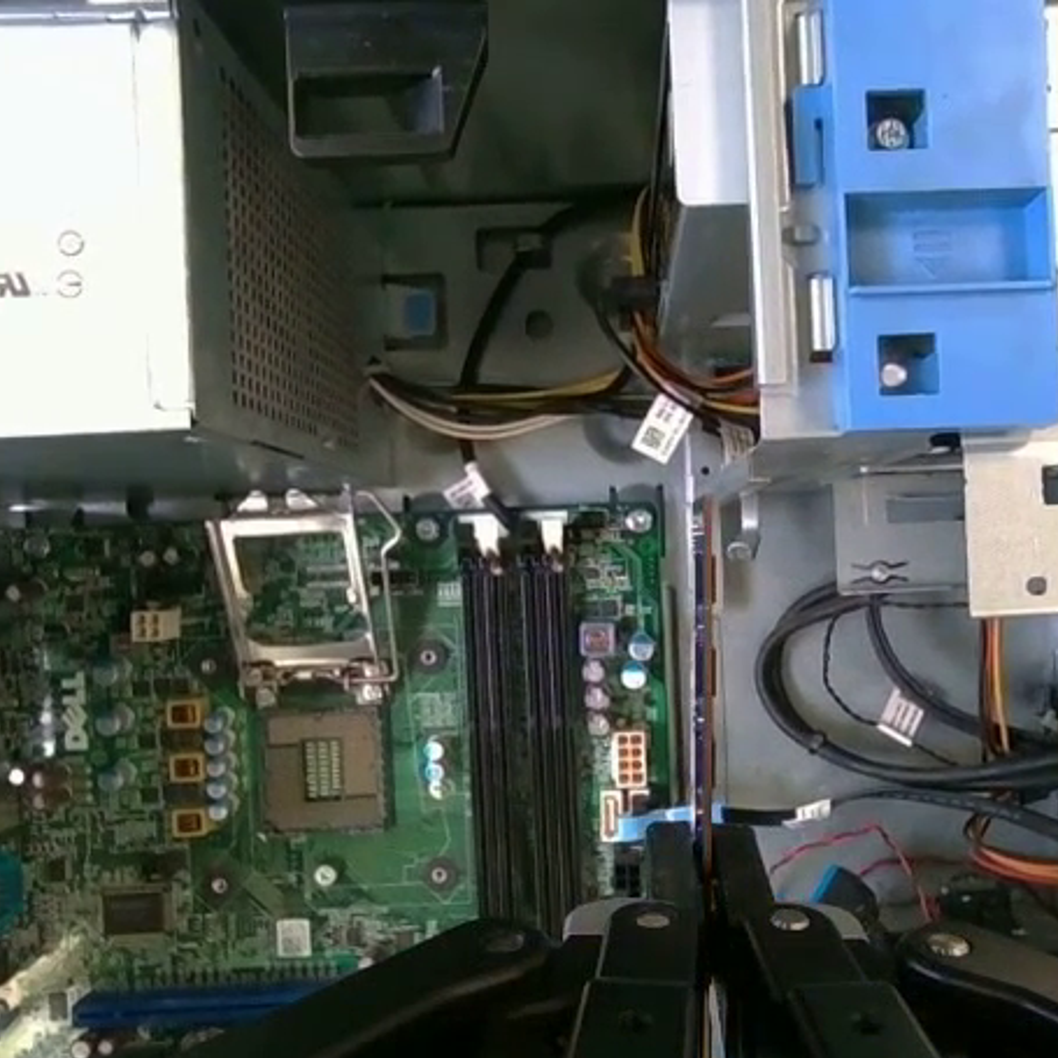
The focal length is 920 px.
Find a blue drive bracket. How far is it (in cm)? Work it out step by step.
Position in the image: (919, 126)
Edge pixels: (812, 219), (1049, 208)
Size in pixels = sqrt((1049 - 812)**2 + (219 - 208)**2) = 237 px
Physical size ~ 4.2 cm
Distance from the camera = focal length * physical size / size in pixels = 920 * 4.2 / 237 = 16.3 cm
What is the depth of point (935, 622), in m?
0.325
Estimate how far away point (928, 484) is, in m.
0.274
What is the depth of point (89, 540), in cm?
31.0
